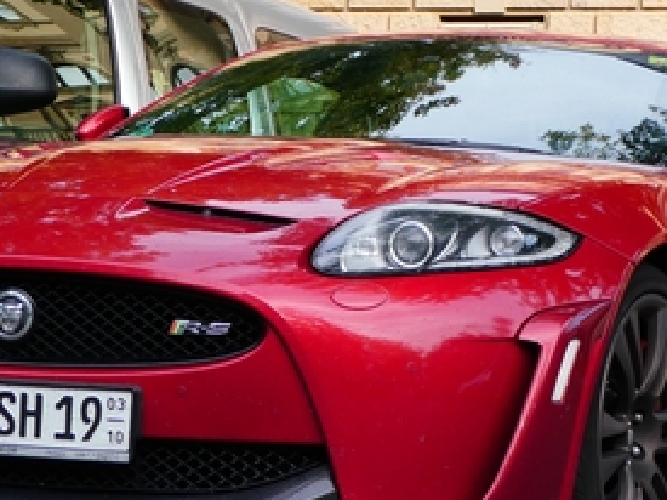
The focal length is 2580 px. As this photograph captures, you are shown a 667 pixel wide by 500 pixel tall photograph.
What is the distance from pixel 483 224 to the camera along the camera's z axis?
530cm

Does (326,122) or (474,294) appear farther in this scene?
(326,122)

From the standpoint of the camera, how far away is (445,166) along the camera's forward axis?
576 centimetres

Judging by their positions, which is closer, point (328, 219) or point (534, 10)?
point (328, 219)

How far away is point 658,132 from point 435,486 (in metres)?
1.78

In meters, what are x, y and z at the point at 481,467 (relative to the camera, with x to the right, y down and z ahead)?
(0.30, 0.44, 5.18)

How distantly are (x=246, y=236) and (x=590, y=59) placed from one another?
1900 mm

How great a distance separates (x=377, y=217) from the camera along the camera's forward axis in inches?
208

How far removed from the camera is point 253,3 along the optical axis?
10.3 metres

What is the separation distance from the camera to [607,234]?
550 cm

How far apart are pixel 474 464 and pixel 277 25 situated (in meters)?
5.51

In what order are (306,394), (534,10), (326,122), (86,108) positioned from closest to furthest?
(306,394)
(326,122)
(86,108)
(534,10)

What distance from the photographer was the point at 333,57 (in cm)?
709

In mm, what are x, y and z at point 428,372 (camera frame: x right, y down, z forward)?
(188, 243, 5125)

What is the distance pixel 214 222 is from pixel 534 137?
1.33 meters

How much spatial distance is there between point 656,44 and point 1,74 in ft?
6.26

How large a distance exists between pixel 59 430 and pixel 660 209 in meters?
1.49

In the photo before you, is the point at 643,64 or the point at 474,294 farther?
the point at 643,64

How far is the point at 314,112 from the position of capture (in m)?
6.67

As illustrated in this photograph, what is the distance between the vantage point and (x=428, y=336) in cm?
512

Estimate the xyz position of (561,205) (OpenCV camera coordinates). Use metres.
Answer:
(0.48, -0.09, 5.45)

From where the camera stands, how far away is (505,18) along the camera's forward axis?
28321 millimetres

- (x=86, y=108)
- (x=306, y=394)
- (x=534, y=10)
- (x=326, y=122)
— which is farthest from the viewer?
(x=534, y=10)
